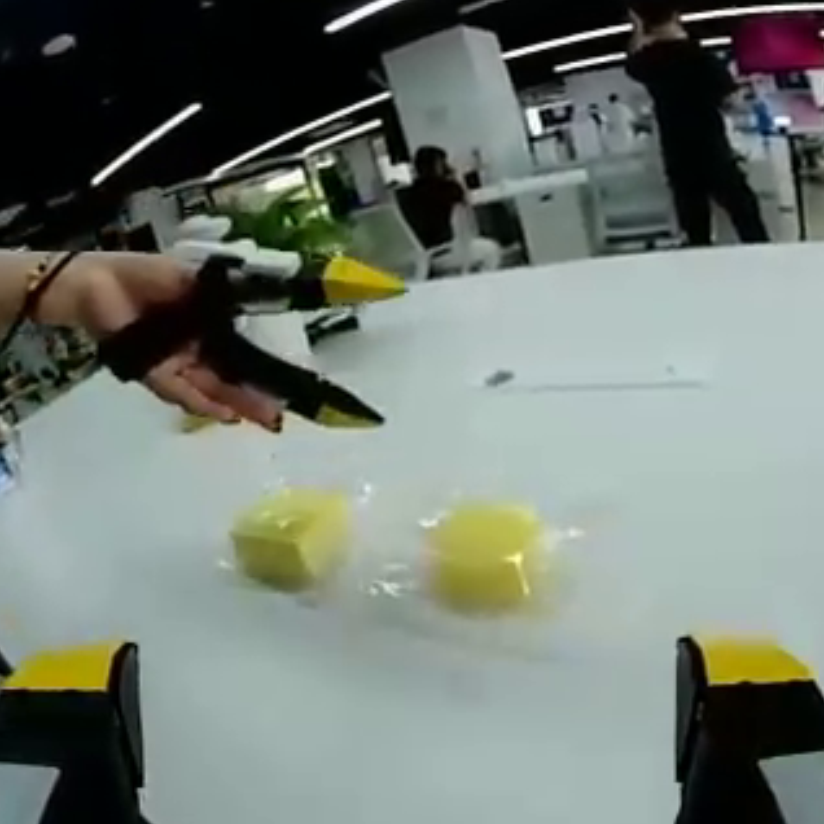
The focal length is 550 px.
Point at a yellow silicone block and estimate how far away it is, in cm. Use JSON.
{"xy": [291, 535], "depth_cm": 42.8}
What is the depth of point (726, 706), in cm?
7.2
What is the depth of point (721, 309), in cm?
67.8
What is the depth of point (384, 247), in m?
3.14
